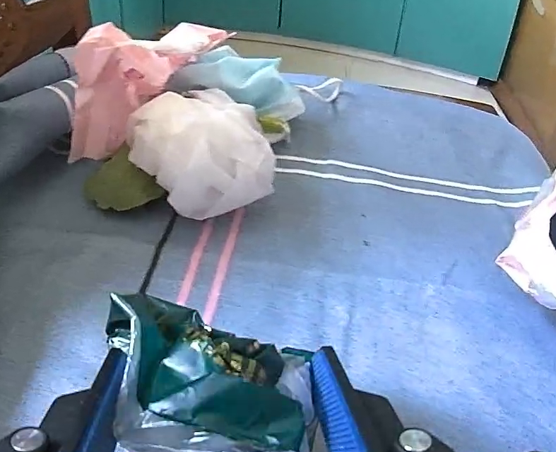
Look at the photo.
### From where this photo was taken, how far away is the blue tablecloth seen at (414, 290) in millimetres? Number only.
216

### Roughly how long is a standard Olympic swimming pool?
50 metres

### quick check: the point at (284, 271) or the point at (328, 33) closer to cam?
point at (284, 271)

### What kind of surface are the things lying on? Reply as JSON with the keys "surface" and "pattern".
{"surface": "blue cloth", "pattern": "white, pink and black stripes"}

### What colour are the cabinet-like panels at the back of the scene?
The panels at the back are teal green.

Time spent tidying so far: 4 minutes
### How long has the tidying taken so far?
The tidying has taken 4 minutes so far.

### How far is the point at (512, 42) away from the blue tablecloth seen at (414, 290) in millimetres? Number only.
1577

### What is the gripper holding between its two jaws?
A crumpled dark green plastic wrapper is between the gripper's jaws.

